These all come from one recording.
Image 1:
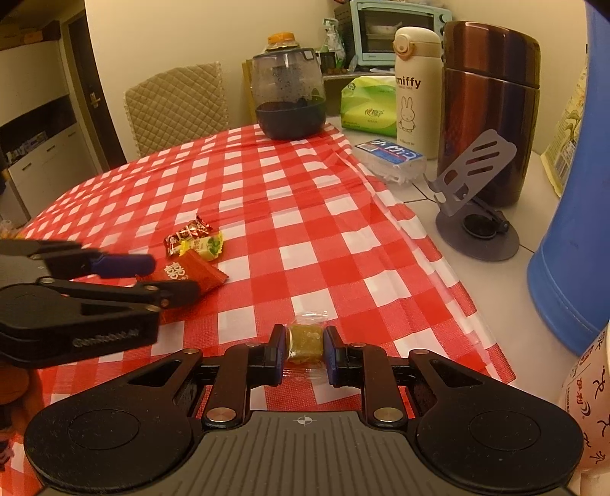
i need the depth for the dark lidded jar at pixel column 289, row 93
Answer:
around 15.9 inches
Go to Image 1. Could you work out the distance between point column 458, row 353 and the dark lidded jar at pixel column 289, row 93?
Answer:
around 17.0 inches
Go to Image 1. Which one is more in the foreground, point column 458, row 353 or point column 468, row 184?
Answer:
point column 458, row 353
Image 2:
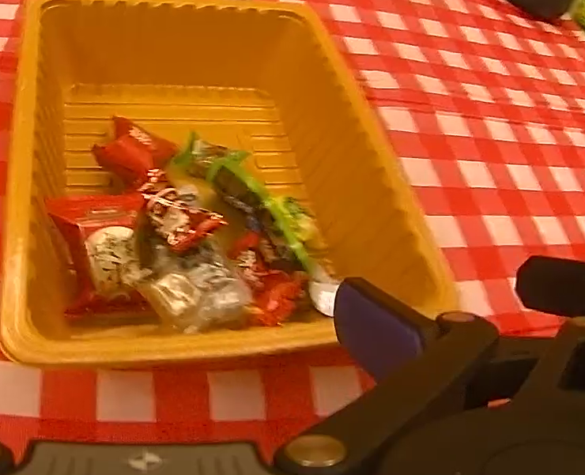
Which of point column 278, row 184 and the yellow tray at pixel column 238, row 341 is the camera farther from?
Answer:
point column 278, row 184
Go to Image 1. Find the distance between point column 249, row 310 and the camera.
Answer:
around 8.0 inches
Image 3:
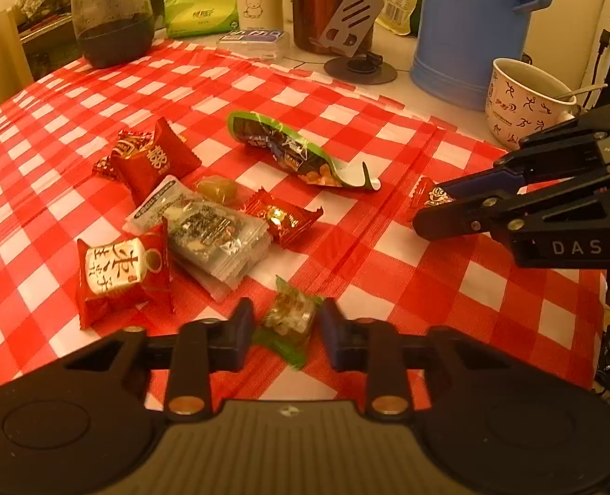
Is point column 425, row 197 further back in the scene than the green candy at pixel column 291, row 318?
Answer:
yes
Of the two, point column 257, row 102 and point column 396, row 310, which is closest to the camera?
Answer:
point column 396, row 310
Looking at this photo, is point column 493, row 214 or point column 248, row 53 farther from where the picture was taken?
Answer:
point column 248, row 53
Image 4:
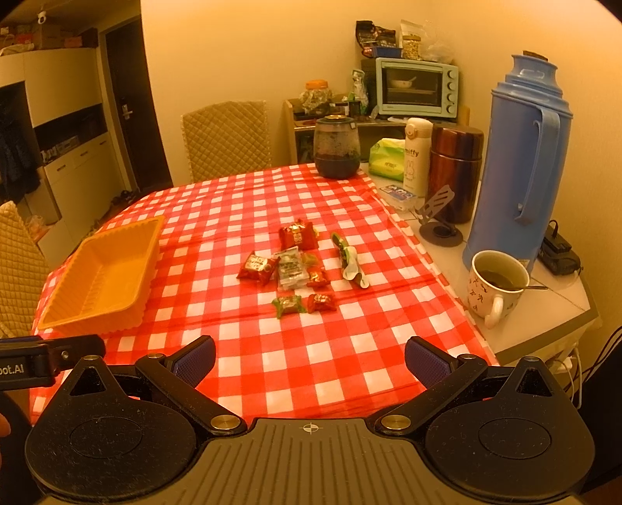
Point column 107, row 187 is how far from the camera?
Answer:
around 99.5 inches
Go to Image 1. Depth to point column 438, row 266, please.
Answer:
around 8.2 inches
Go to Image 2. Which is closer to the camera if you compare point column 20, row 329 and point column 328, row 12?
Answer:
point column 20, row 329
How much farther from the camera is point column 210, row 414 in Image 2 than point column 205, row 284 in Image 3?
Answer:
4.2 inches
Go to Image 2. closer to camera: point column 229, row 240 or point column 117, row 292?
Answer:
point column 117, row 292
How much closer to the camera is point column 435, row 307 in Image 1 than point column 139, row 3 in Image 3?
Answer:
7.4 inches
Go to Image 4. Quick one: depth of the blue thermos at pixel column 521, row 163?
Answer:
around 11.2 inches
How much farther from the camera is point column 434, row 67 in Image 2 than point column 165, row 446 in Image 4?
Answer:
20.2 inches
